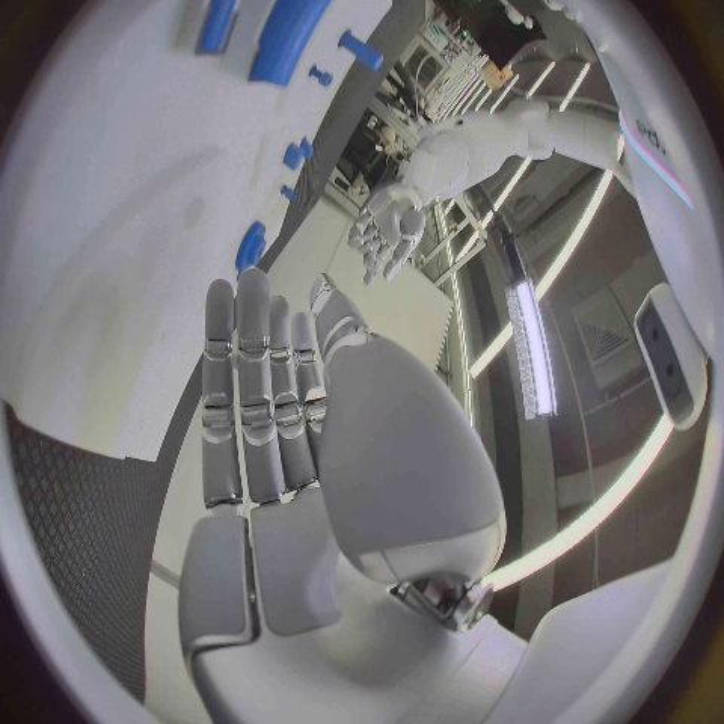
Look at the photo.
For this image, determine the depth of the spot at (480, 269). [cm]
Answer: 238.3 cm from the camera.
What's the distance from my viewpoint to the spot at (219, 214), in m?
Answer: About 0.133 m from the camera.
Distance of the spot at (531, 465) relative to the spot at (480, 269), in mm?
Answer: About 2063 mm.
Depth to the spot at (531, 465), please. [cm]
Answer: It's about 152.0 cm away.
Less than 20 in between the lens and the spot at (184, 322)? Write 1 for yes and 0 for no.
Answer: 1
